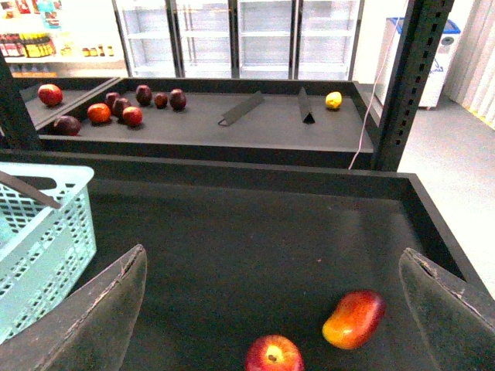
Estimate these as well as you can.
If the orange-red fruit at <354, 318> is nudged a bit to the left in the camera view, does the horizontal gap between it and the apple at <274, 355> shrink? yes
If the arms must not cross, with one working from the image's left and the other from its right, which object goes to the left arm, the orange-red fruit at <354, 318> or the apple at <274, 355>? the apple
